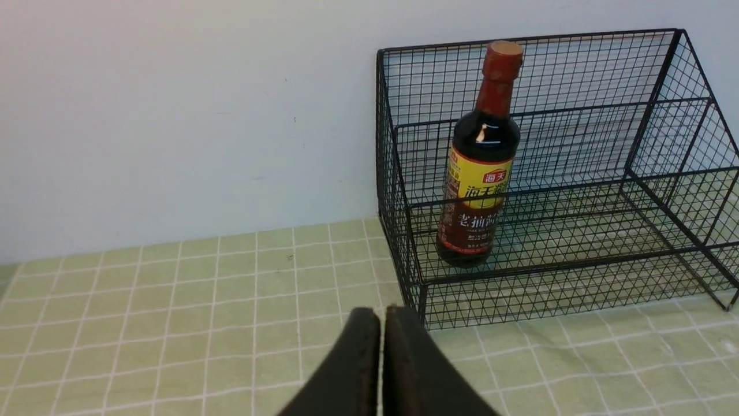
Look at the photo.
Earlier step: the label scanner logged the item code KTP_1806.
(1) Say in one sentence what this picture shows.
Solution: A dark sauce bottle with a red cap and a yellow and red label stands in a black wire basket on a light tiled surface.
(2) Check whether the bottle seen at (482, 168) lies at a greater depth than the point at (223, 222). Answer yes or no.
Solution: no
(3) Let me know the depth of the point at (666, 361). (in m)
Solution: 0.545
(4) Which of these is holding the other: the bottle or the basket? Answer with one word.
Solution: Basket
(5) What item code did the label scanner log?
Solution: KTP_1806
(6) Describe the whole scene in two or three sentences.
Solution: A black wire basket sits on a pale tiled surface against a plain white wall, with a dark bottle standing inside it. The left part of the surface is empty. Part of a dark gripper shows at the bottom edge.
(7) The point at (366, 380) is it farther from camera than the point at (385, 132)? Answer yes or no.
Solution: no
